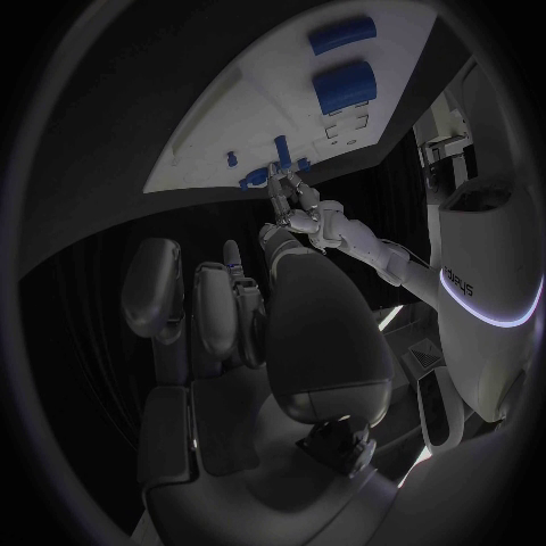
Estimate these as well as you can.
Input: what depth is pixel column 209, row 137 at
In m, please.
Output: I'd say 0.133 m.
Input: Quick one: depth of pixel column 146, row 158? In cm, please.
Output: I'd say 13.4 cm.
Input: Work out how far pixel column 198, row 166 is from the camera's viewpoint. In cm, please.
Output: Somewhere near 20.5 cm.
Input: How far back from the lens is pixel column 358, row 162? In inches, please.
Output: 18.7 in.
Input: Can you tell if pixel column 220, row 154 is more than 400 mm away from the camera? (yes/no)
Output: No.
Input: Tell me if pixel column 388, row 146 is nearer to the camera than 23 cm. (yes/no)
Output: No.
